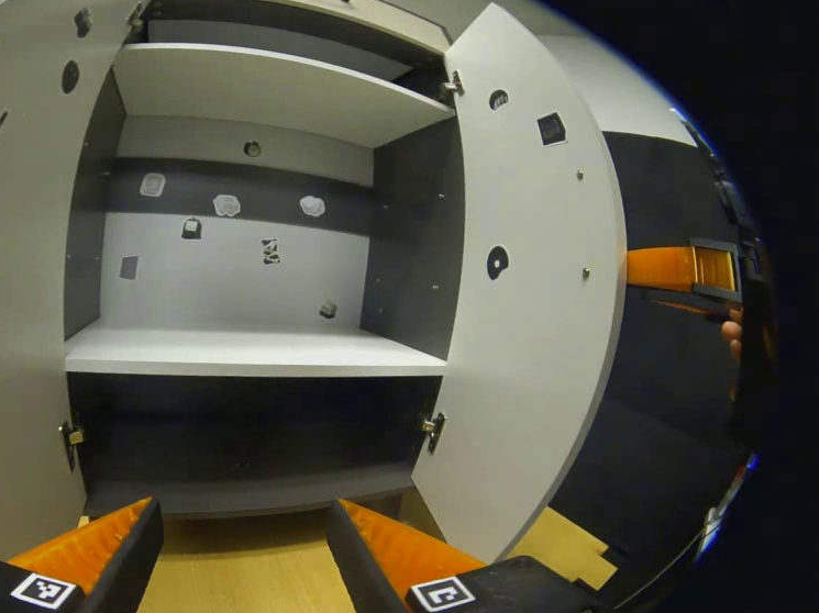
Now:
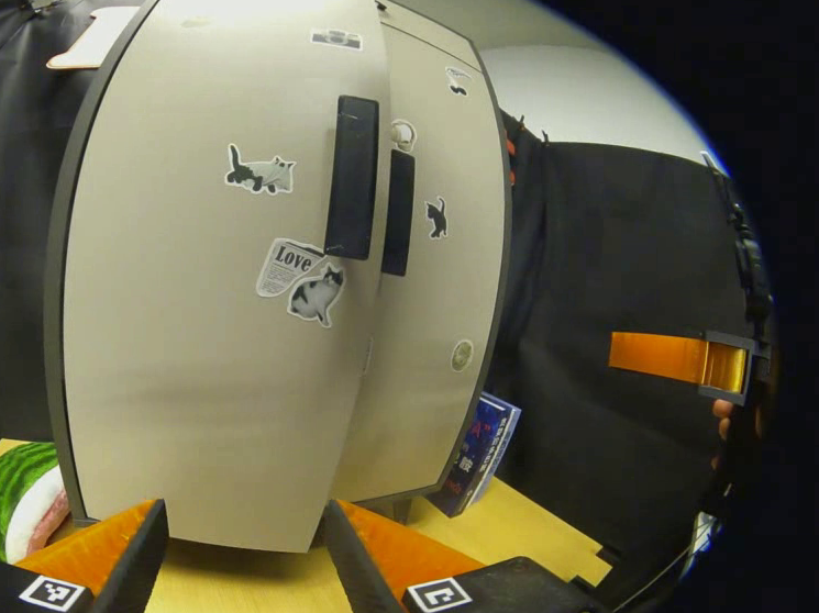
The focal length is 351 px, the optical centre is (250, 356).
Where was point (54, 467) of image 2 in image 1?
hidden
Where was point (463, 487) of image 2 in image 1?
hidden
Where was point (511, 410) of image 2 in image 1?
hidden
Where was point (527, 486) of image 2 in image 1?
hidden
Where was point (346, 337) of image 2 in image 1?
moved
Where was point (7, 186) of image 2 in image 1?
hidden
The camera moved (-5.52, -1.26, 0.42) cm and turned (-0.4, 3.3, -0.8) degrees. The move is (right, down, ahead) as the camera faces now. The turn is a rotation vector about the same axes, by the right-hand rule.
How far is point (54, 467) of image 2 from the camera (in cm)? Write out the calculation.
In image 1: hidden, so can't triangulate
Estimated depth ≈ 41.5 cm
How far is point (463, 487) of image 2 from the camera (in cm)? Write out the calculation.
In image 1: hidden, so can't triangulate
Estimated depth ≈ 45.9 cm
